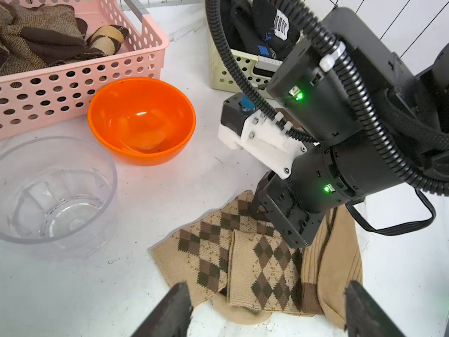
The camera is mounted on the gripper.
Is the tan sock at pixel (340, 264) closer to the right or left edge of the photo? right
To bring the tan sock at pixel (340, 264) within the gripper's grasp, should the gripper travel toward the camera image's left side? no
